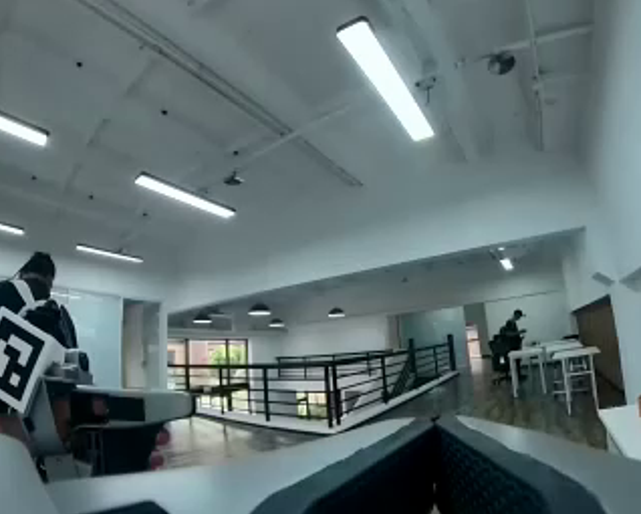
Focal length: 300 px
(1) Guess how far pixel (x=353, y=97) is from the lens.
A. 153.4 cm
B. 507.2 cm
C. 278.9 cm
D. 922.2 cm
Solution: C
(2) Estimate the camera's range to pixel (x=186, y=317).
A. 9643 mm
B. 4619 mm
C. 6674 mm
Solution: C
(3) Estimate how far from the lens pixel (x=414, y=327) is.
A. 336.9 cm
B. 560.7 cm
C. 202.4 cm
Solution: B
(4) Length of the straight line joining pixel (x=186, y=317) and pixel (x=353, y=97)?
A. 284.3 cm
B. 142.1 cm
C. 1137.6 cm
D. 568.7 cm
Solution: D
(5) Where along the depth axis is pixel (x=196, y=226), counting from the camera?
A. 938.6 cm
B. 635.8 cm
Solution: B
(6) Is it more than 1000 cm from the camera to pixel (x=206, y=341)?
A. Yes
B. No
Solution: B
